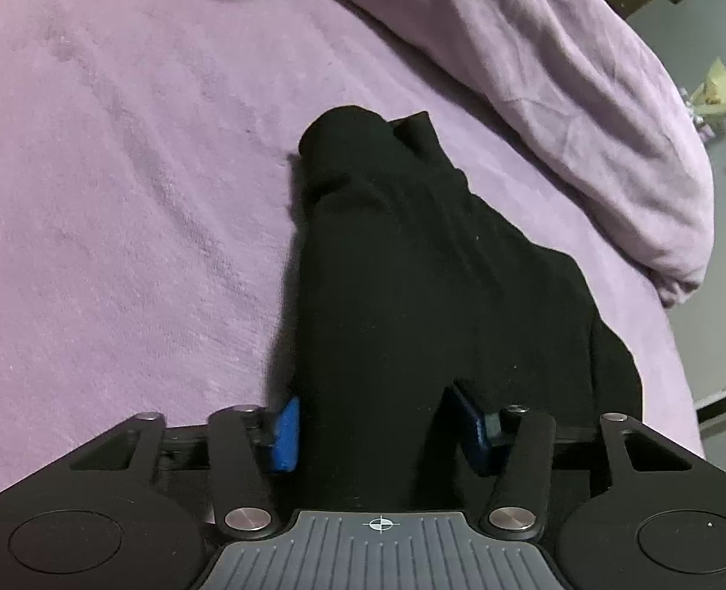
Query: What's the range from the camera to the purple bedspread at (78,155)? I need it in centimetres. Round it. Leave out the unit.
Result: 14
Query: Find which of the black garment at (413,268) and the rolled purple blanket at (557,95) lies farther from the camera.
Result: rolled purple blanket
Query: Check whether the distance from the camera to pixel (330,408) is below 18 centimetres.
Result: Yes
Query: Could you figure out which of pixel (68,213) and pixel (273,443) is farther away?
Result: pixel (68,213)
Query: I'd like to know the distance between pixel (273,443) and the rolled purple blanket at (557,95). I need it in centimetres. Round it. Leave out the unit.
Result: 42
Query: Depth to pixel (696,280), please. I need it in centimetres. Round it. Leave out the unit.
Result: 54
